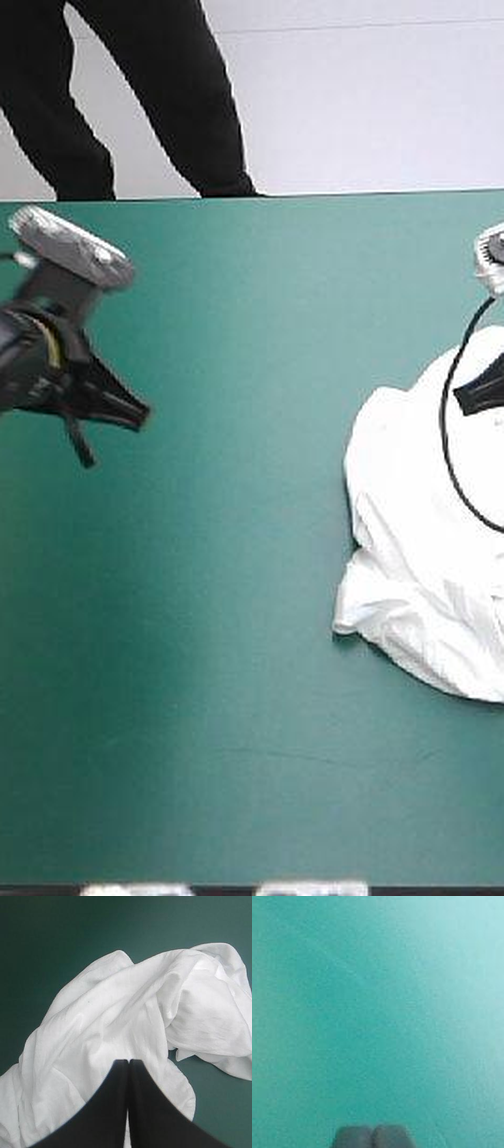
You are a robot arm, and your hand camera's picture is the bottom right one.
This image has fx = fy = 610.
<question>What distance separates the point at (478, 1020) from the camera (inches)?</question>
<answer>13.6 in.</answer>
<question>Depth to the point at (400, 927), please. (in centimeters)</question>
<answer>36.3 cm.</answer>
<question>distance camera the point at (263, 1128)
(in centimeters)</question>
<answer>37.8 cm.</answer>
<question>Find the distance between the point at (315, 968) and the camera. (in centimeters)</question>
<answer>37.8 cm.</answer>
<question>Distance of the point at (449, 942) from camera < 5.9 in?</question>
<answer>No.</answer>
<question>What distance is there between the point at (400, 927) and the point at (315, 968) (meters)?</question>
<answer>0.058 m.</answer>
